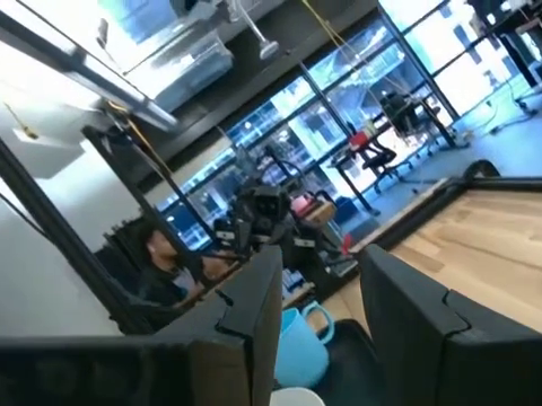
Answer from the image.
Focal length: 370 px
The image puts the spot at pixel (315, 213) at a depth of 6.3 ft.
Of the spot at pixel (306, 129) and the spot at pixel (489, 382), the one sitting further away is the spot at pixel (306, 129).
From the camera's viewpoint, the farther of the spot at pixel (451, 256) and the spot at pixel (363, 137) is the spot at pixel (363, 137).
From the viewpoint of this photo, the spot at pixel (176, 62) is 12.2 ft away.
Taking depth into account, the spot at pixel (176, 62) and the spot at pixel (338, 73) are 5.7 ft apart.
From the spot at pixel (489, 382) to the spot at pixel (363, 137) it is 13.9 ft.
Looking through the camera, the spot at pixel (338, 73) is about 13.4 ft away.
